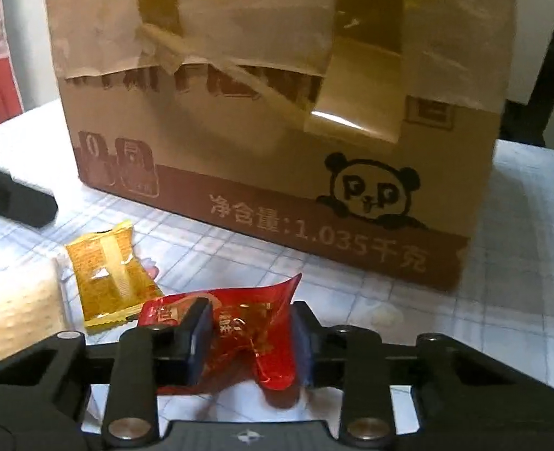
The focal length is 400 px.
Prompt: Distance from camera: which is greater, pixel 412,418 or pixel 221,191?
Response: Pixel 221,191.

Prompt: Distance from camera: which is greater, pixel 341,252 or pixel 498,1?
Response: Pixel 341,252.

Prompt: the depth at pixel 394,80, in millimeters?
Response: About 135 millimeters.

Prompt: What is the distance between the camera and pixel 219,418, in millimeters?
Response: About 144 millimeters.

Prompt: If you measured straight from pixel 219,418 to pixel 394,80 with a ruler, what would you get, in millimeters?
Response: About 141 millimeters.

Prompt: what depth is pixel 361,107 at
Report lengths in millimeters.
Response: About 125 millimeters.

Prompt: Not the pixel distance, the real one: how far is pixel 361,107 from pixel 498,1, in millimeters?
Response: About 72 millimeters.

